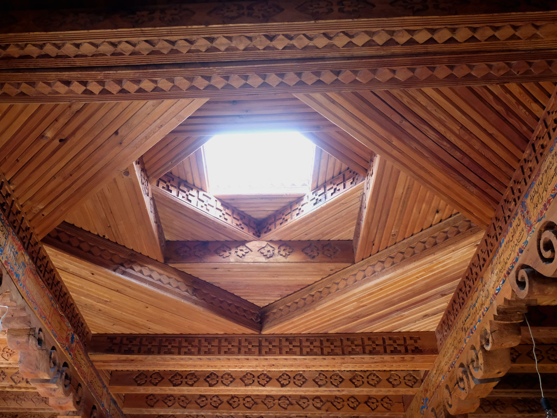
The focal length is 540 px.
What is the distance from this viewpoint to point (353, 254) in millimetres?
5396

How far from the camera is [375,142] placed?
376 cm

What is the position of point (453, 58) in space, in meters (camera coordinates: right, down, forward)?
(0.89, -0.77, 2.78)

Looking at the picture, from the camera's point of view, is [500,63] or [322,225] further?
[322,225]

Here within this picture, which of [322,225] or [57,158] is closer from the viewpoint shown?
[57,158]

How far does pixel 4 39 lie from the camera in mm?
2629

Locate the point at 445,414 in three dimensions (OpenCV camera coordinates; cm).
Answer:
(176, 216, 572)

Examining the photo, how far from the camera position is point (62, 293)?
4895mm

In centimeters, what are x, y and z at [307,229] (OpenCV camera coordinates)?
(29, 21, 541)

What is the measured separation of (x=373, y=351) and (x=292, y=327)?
0.94m

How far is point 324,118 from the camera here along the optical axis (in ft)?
14.6

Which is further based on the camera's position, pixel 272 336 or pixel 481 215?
pixel 272 336

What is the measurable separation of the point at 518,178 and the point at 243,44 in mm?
2081

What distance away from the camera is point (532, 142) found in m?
3.38

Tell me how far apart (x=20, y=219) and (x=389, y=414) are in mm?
5556

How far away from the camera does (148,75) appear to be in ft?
9.31

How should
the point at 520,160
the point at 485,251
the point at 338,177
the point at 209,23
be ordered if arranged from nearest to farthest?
1. the point at 209,23
2. the point at 520,160
3. the point at 485,251
4. the point at 338,177

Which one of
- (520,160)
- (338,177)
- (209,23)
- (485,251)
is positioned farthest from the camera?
(338,177)

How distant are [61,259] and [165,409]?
3445mm

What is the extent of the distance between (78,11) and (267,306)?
4162mm

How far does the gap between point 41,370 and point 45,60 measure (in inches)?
117

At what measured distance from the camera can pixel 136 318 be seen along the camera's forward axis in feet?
18.8

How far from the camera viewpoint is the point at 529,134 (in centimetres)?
340
